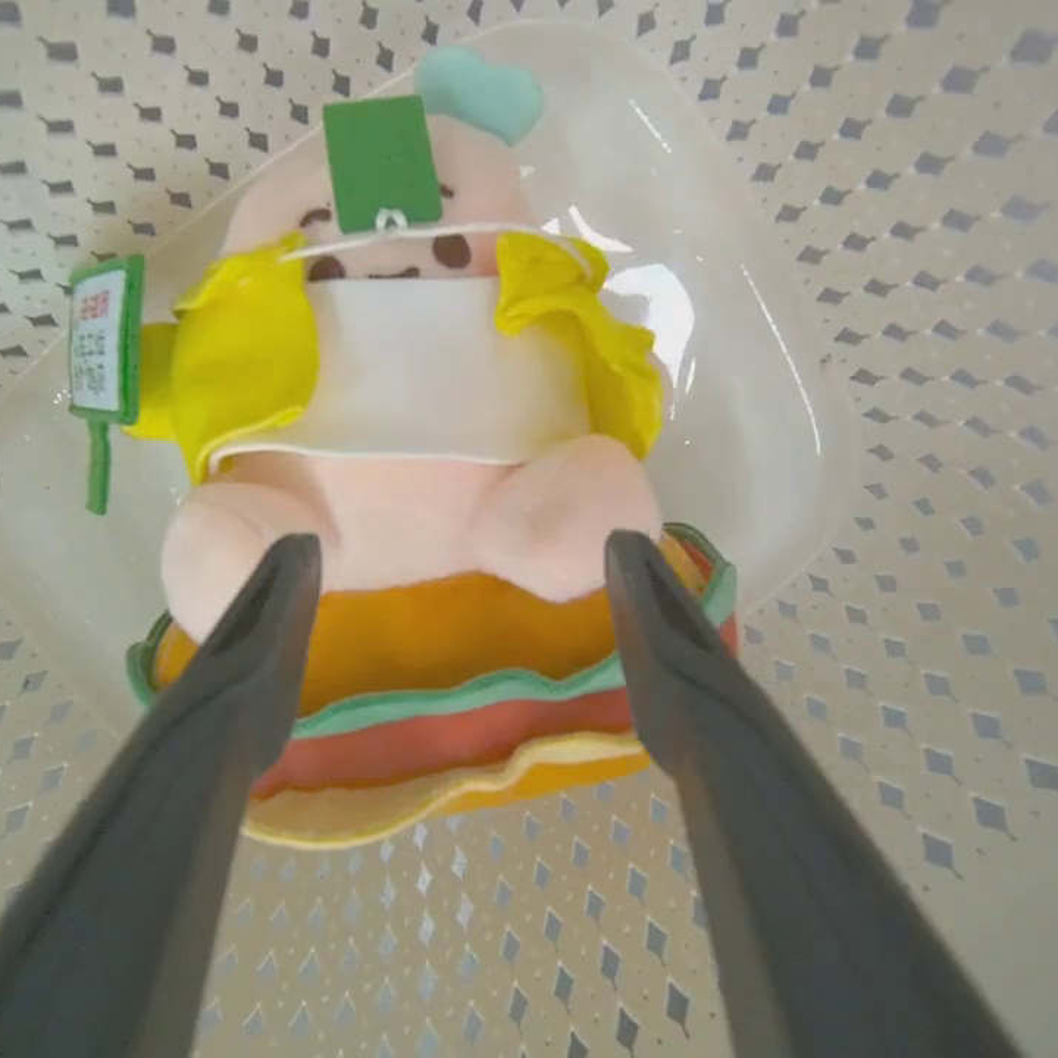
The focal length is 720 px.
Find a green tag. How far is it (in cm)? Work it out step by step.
Pixel: (384, 174)
Edges: (374, 98), (389, 215)
Size in pixels = √((389 - 374)² + (215 - 98)²) = 118 px
True size ≈ 2.6 cm
Distance = focal length × true size / size in pixels = 720 × 2.6 / 118 = 15.9 cm
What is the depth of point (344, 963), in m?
0.208
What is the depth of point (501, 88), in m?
0.184
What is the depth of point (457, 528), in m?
0.155
